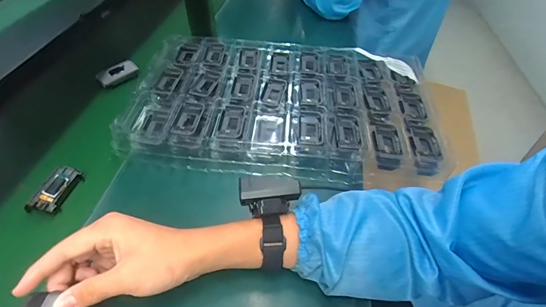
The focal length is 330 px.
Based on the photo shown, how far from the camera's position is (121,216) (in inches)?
12.78

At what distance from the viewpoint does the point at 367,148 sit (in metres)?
0.476

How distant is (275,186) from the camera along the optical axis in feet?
1.615

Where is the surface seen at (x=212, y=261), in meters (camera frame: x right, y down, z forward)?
(-0.061, 0.109, 0.334)

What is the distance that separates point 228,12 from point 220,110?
2.429ft

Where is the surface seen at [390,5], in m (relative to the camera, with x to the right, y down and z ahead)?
(0.332, -0.419, 0.933)

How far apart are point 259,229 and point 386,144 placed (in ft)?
0.899

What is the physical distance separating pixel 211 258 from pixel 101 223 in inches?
4.34

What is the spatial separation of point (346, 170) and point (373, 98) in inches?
6.91

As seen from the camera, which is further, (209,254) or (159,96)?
(159,96)

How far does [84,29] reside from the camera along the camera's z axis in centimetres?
86.6

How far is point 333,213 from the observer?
36.3cm

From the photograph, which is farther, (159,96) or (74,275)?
(159,96)

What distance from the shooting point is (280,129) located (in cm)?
53.6

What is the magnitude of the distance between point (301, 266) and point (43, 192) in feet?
1.144

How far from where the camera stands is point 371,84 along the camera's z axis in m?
0.595

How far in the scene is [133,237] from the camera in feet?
1.034

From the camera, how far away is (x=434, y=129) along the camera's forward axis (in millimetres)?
528

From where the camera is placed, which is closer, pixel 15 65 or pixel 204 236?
pixel 204 236

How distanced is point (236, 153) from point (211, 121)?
0.251ft

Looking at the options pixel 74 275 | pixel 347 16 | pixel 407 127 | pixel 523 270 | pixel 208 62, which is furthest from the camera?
pixel 347 16

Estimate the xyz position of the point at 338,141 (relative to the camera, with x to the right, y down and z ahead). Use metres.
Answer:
(0.097, -0.018, 0.491)

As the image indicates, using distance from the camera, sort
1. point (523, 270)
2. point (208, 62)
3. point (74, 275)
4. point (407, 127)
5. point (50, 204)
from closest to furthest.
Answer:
point (523, 270) → point (74, 275) → point (50, 204) → point (407, 127) → point (208, 62)
